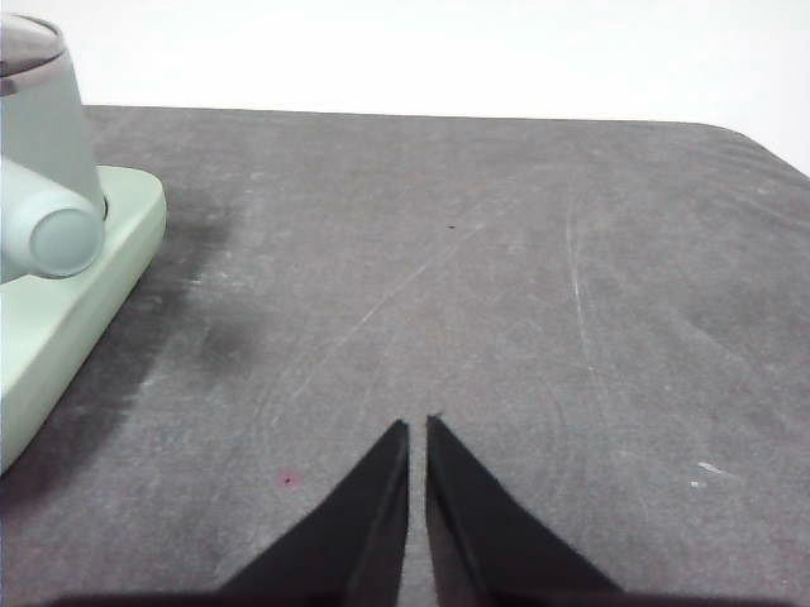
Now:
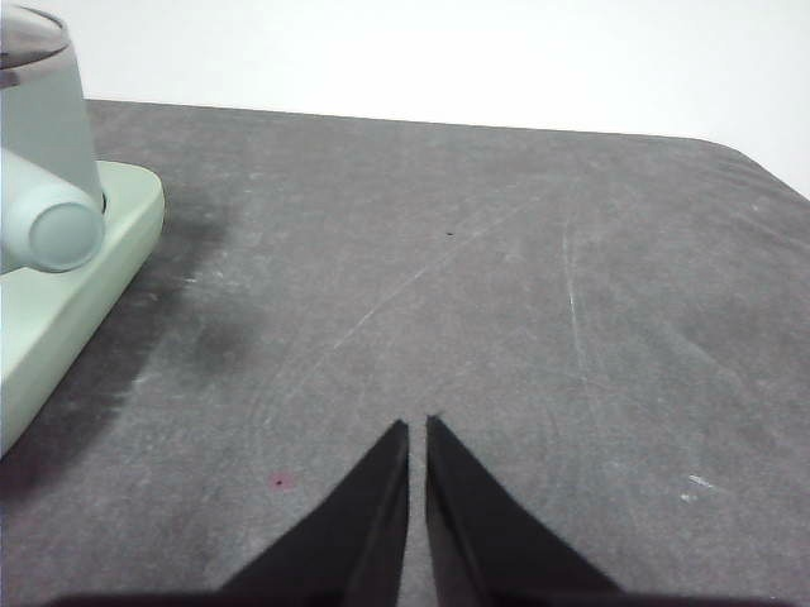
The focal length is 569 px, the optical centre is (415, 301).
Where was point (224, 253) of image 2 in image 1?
[227, 254]
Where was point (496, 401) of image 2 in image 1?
[502, 393]
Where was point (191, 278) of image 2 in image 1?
[195, 280]
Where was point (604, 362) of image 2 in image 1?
[610, 351]
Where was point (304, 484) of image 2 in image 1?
[312, 482]
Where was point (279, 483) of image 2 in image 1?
[287, 481]
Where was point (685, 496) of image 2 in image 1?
[695, 483]
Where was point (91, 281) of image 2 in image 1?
[95, 286]
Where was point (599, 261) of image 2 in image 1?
[603, 249]
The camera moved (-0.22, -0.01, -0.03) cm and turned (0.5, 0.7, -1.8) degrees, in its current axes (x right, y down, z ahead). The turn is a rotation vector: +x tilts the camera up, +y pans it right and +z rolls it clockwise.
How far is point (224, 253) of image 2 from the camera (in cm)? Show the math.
Match in image 1: (227, 254)
Lens distortion: small
With the camera's turn undone = (227, 254) rotated by (-0.5, -0.7, 1.8) degrees = (221, 253)
Parallax in x = 221 - 224 = -3 px, too small to triangulate
Depth by eye ≈ 39.8 cm
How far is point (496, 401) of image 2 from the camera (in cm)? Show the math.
Match in image 1: (502, 393)
Lens distortion: small
With the camera's turn undone = (502, 393) rotated by (-0.5, -0.7, 1.8) degrees = (492, 401)
Parallax in x = 492 - 496 = -4 px, too small to triangulate
Depth by eye ≈ 30.0 cm
